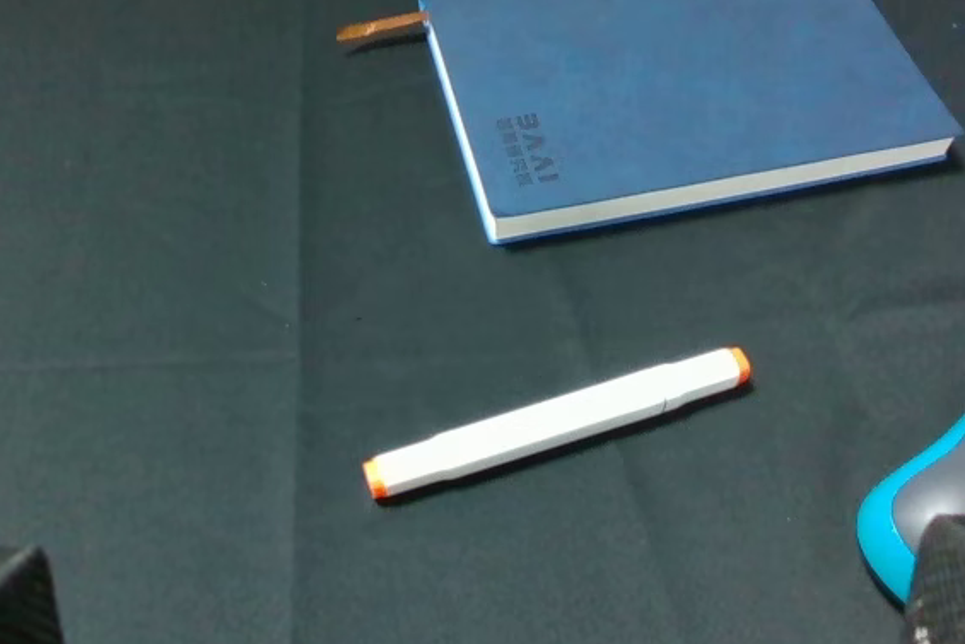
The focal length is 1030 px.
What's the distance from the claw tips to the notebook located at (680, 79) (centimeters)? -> 39.1cm.
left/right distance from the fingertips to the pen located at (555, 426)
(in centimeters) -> About 4.0cm to the right.
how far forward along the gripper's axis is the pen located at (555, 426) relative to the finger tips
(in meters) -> 0.233m from the fingertips.
